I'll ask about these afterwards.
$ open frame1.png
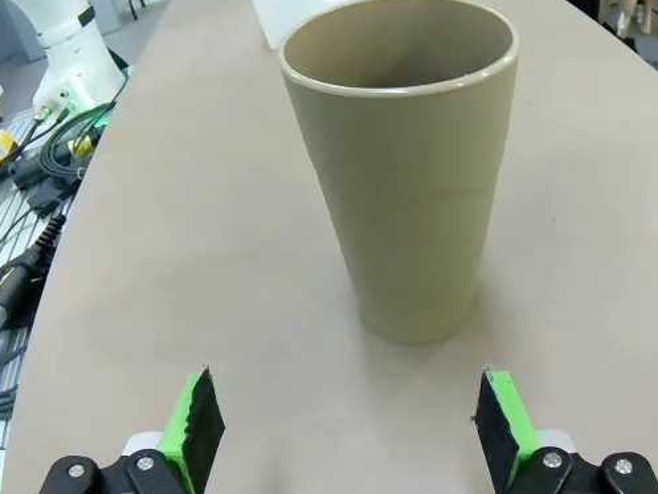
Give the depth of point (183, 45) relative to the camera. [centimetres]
60.1cm
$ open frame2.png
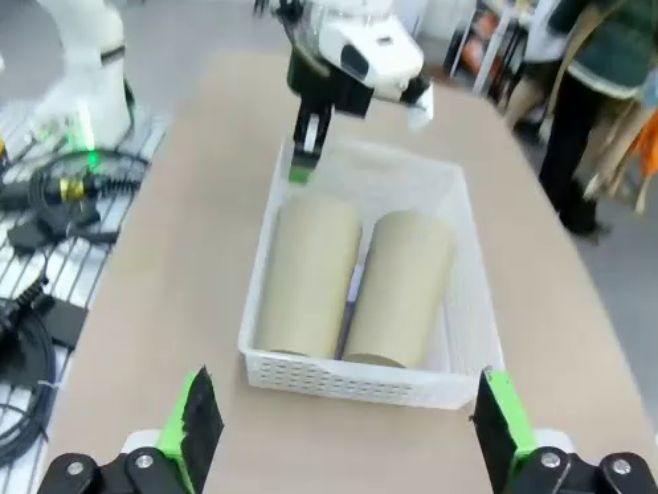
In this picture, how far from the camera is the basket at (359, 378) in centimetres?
35.5cm
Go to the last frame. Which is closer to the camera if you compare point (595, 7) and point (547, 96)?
point (595, 7)
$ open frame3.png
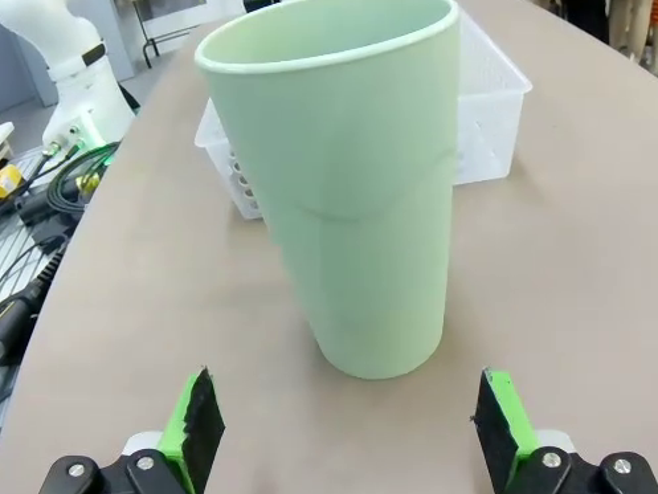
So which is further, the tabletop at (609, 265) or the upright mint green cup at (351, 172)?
the tabletop
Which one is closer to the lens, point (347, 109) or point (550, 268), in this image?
point (347, 109)
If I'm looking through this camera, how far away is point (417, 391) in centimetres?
21.7cm
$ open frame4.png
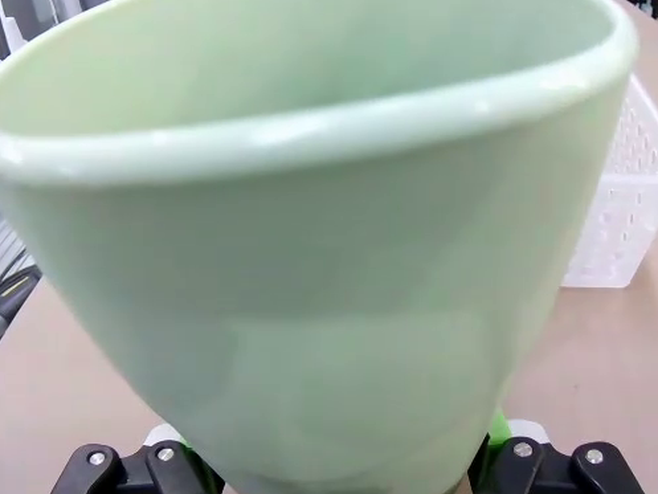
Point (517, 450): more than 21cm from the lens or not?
no
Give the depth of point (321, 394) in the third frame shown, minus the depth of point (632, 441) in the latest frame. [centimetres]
7.7cm
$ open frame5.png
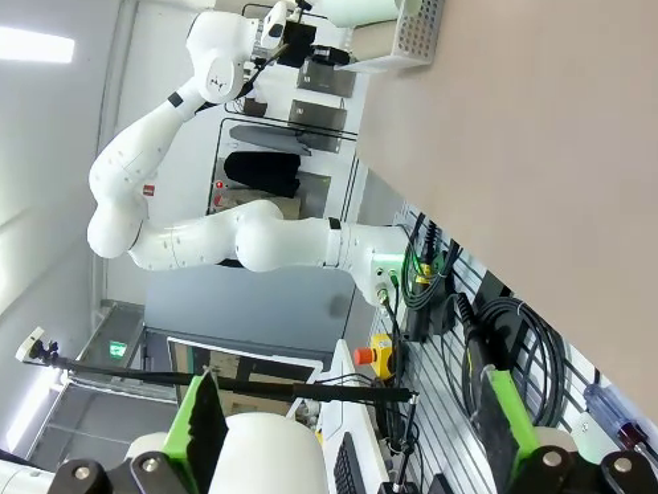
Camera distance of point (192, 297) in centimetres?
412.3cm
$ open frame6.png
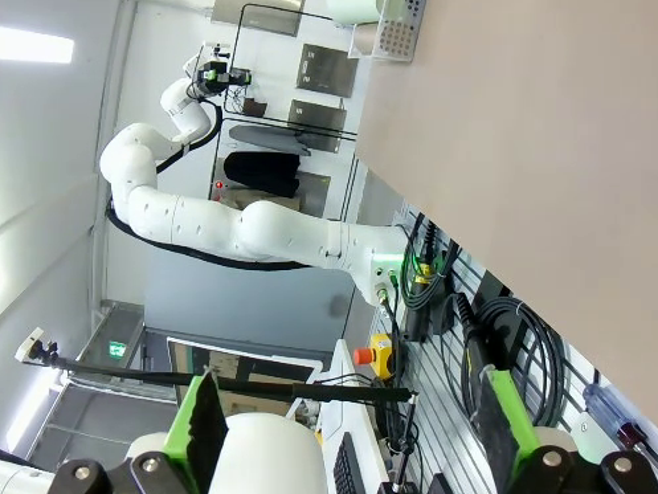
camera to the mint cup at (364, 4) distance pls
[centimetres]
77.6cm
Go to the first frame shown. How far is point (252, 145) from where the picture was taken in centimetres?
40.3cm
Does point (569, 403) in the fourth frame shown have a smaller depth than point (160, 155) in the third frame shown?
yes
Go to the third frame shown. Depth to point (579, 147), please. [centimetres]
33.8cm
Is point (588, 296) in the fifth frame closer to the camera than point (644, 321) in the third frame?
no
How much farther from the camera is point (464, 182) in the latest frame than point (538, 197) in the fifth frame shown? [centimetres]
14.9cm
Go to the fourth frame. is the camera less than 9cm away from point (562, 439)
no
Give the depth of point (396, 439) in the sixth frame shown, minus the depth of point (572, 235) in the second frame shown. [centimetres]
-130.0cm
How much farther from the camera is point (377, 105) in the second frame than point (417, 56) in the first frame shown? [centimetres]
62.2cm
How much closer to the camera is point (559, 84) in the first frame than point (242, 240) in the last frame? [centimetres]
58.7cm
